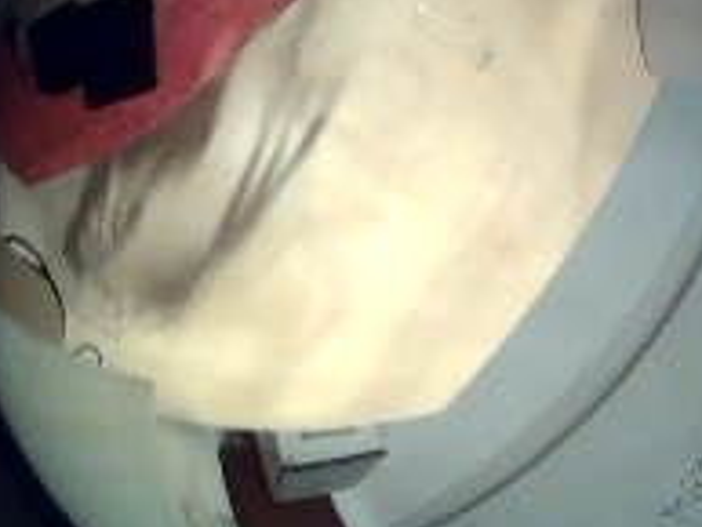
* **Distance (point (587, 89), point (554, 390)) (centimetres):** 75.8
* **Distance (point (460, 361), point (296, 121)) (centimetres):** 30.4
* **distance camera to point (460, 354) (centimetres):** 29.6
